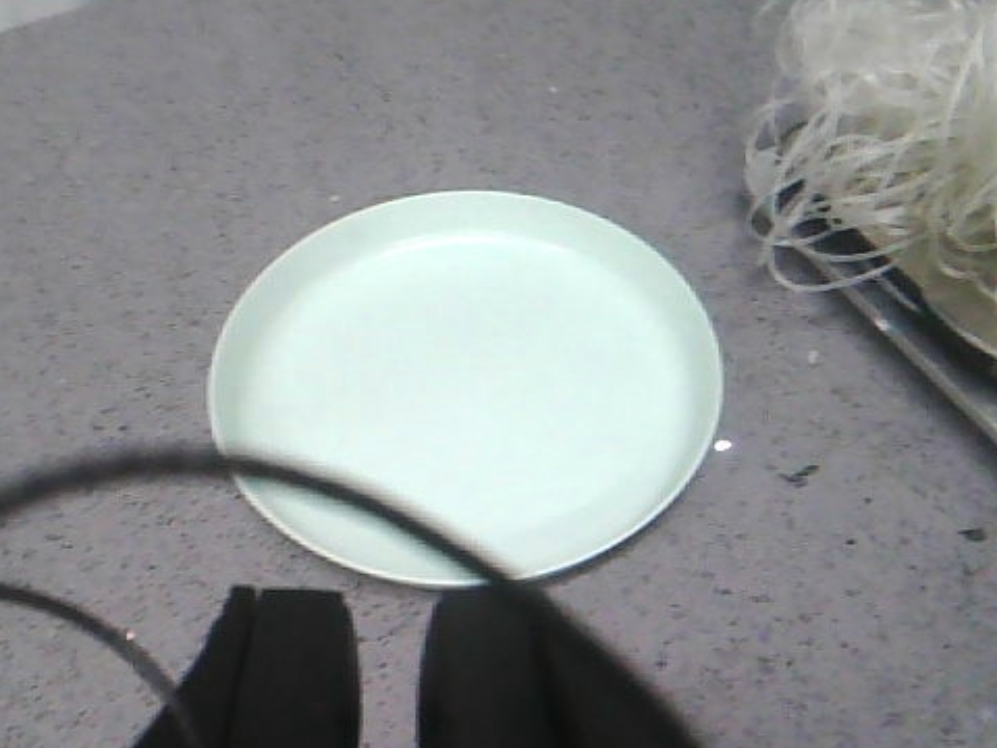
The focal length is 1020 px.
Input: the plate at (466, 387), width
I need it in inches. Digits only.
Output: 7.4
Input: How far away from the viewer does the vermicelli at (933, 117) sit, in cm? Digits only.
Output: 33.5
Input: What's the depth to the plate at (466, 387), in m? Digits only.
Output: 0.390
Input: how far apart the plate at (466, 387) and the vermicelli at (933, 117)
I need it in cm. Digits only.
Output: 18.0
